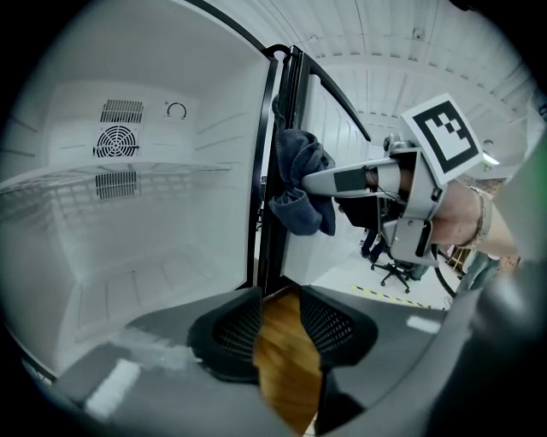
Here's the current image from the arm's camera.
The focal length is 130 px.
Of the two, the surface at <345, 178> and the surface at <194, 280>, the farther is the surface at <194, 280>.
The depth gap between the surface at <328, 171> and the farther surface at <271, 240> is 0.08 m.
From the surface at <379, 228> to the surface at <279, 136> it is 0.17 m.
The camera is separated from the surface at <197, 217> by 0.29 m.
